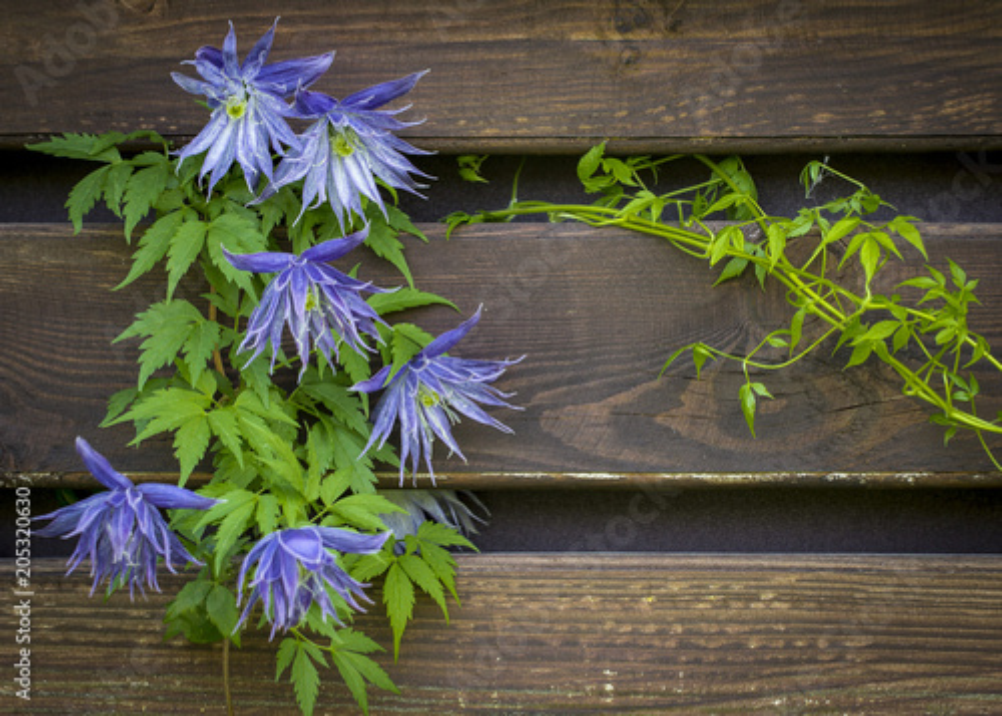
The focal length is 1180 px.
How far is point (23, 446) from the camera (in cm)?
62.1
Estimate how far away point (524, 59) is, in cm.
62.8
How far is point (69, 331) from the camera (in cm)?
62.0
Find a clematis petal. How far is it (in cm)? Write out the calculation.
Location: (173, 498)
Opposite edges: (137, 488), (217, 502)
Size in pixels = sqrt((217 - 137)**2 + (502 - 488)**2) = 81 px
Real size ~ 3.5 cm
Distance from the camera = focal length * real size / size in pixels = 1180 * 3.5 / 81 = 51.0 cm
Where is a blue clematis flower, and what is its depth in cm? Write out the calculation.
Location: (123, 526)
Opposite edges: (41, 516), (199, 562)
Size in pixels = sqrt((199 - 41)**2 + (562 - 516)**2) = 165 px
Real size ~ 7.2 cm
Distance from the camera = focal length * real size / size in pixels = 1180 * 7.2 / 165 = 51.5 cm
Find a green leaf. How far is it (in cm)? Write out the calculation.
Location: (397, 602)
Opposite edges: (397, 562), (397, 656)
Size in pixels = 656 - 562 = 94 px
Real size ~ 4.6 cm
Distance from the camera = focal length * real size / size in pixels = 1180 * 4.6 / 94 = 57.7 cm
